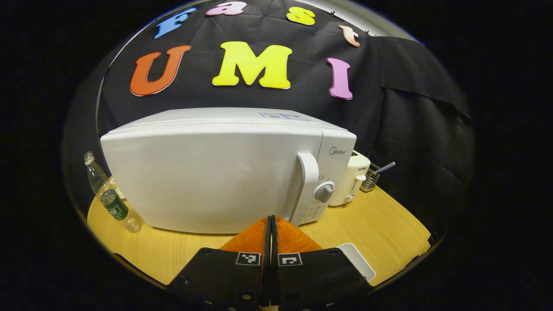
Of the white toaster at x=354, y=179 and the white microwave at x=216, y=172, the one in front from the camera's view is the white microwave.
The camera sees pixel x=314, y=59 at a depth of 0.50m.
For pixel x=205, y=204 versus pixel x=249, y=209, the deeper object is pixel x=249, y=209.
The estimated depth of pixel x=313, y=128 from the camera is 0.17m.
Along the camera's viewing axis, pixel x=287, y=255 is 0.06m out.
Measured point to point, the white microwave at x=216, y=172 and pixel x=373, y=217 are 0.43m apart.
